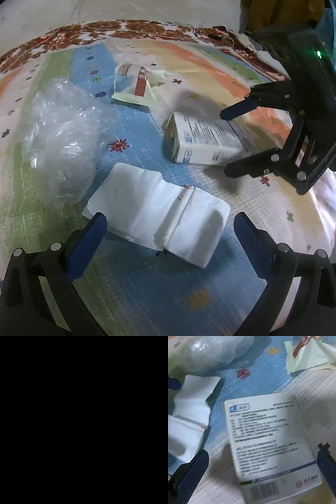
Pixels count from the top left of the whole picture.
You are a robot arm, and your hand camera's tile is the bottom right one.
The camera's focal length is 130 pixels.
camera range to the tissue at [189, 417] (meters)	0.145
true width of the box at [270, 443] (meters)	0.069
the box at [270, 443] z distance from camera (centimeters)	11.4
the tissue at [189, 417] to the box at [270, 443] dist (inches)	4.0
